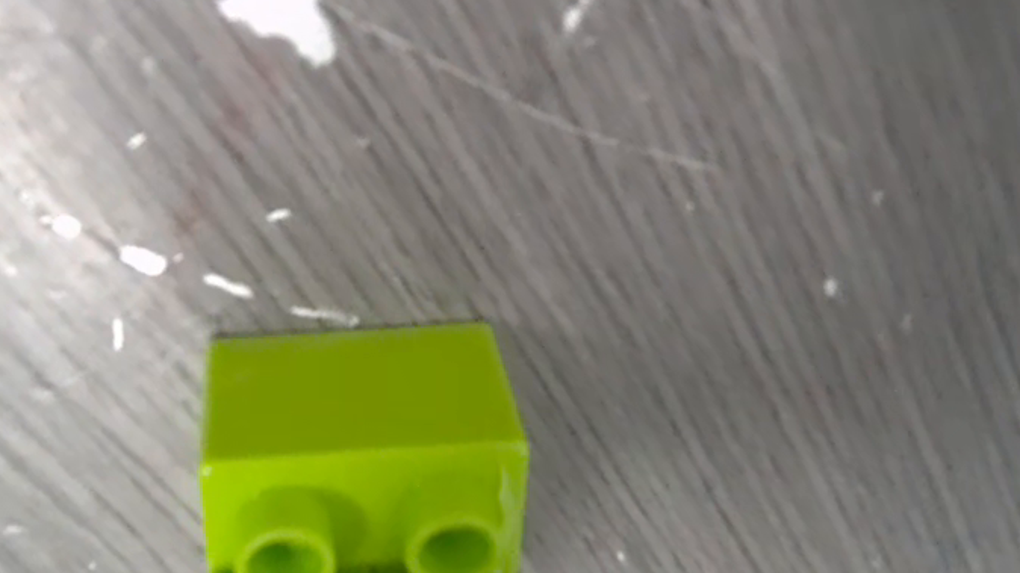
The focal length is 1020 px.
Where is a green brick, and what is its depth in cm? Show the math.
Position in the image: (360, 428)
Edges: (201, 474), (526, 455)
Size in the image = sqrt((526 - 201)^2 + (474 - 455)^2) = 326 px
True size: about 3.0 cm
Depth = focal length * true size / size in the image = 1020 * 3.0 / 326 = 9.4 cm
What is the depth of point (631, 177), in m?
0.103
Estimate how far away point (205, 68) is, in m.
0.094
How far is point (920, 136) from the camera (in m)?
0.104
